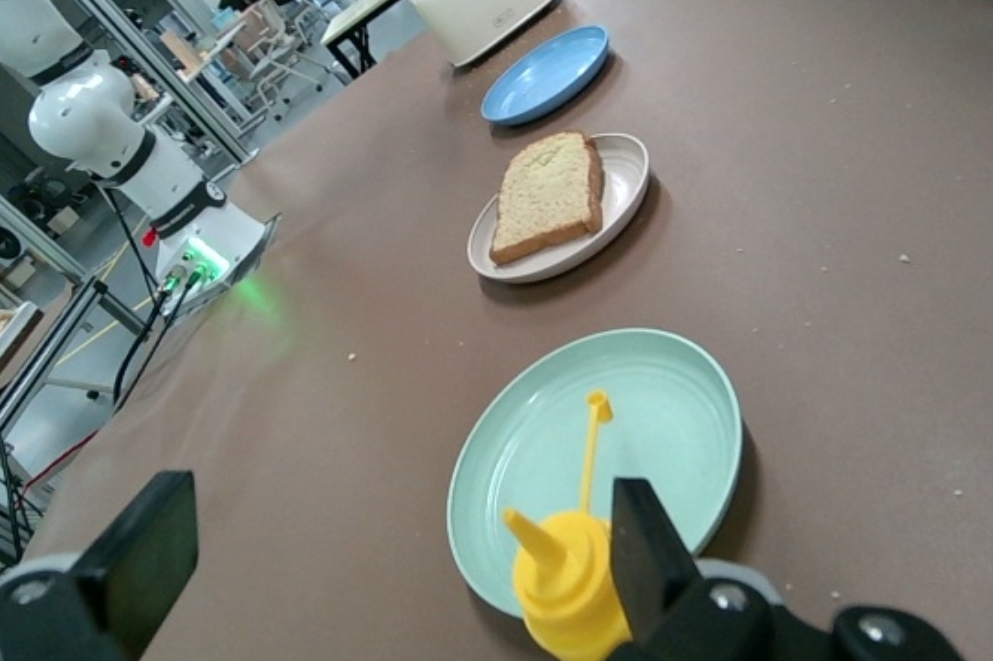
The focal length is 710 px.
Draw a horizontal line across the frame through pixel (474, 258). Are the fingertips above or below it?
below
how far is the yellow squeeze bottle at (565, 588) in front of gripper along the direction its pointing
5.5 cm
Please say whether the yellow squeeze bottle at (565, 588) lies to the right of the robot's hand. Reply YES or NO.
YES
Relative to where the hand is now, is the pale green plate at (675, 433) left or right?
right
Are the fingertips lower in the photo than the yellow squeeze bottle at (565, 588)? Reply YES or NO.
NO
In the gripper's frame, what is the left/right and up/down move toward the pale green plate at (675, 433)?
14.5 cm right and 9.1 cm down
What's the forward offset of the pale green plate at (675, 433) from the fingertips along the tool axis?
25.4 cm
